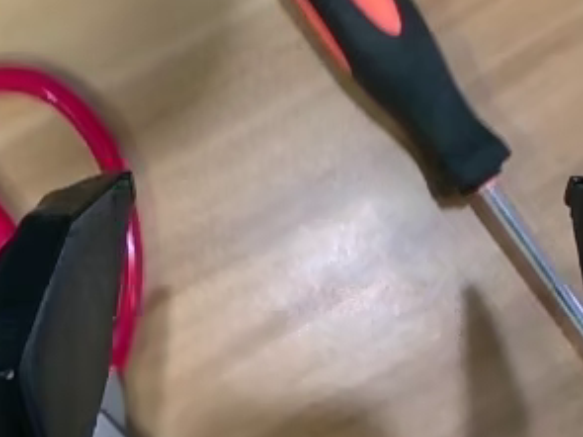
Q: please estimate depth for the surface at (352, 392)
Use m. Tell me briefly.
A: The camera sees the surface at (352, 392) at a depth of 0.189 m.
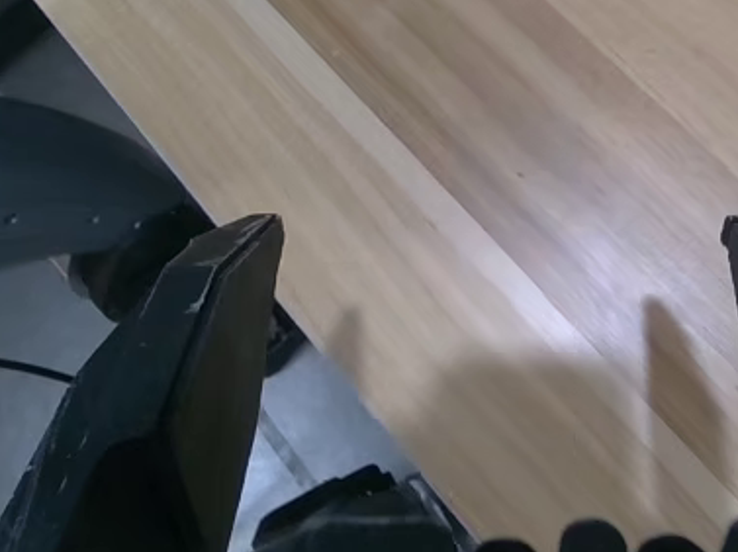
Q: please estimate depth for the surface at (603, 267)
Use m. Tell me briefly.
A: The camera sees the surface at (603, 267) at a depth of 0.194 m.
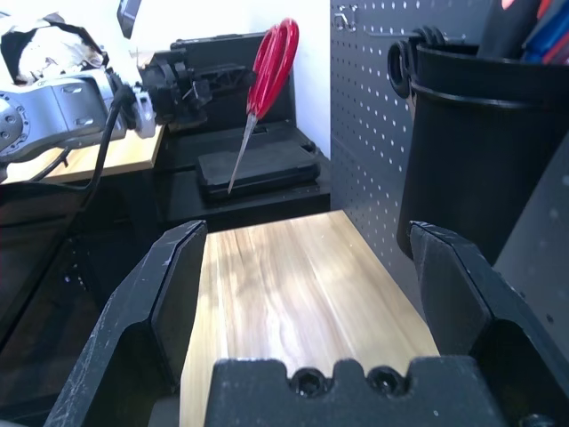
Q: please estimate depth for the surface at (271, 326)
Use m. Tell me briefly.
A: The camera sees the surface at (271, 326) at a depth of 0.435 m.
